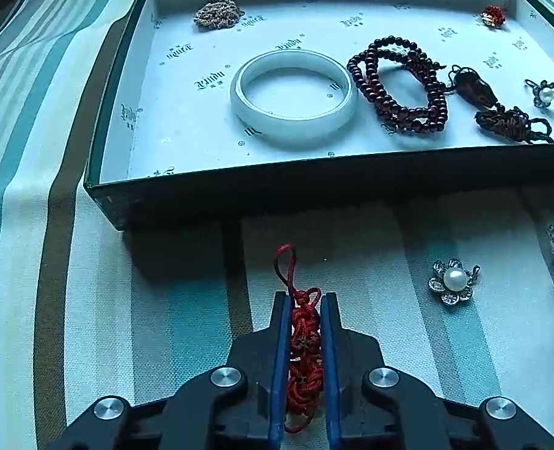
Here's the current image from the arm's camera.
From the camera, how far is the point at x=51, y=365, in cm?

13.0 centimetres

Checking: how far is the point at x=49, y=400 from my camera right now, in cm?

12.2 centimetres

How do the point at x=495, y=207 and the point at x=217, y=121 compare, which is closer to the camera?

the point at x=495, y=207

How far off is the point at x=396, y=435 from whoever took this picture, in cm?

6.4 centimetres

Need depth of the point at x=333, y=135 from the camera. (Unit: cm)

18.5 centimetres

